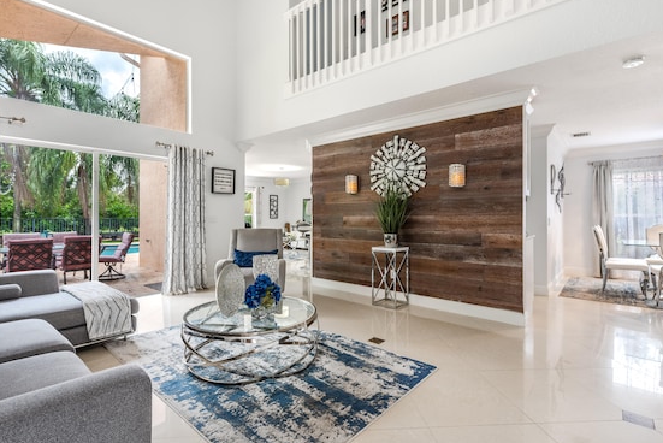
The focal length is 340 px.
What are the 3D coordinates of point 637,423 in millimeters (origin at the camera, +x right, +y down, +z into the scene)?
(1710, 1127, 1994)

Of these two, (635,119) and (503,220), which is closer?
(503,220)

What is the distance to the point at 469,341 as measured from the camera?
322 cm

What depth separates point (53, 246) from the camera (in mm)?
3883

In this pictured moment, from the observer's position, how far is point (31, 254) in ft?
12.2

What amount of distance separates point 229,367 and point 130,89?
4.10 metres

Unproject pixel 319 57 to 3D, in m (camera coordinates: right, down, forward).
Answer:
(-0.16, -2.12, 4.33)

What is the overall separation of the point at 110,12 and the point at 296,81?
240 centimetres

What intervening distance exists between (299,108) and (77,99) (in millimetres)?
2703

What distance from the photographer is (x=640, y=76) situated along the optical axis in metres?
3.19

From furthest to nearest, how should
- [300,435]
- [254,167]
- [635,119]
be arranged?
[254,167] > [635,119] > [300,435]

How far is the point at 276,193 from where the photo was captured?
12567mm

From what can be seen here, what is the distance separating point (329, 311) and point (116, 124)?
11.8ft

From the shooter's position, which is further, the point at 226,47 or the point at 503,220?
the point at 226,47

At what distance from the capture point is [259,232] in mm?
4672

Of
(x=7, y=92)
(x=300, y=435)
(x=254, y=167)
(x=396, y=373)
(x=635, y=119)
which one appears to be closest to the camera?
(x=300, y=435)

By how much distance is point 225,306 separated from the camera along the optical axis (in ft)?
8.24

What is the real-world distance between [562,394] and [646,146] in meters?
6.16

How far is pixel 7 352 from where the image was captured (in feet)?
5.80

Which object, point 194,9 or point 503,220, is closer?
point 503,220

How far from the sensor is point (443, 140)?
13.4 ft

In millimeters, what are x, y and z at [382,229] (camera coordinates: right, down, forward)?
(679, 100, 4656)

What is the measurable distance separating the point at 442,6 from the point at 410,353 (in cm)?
397
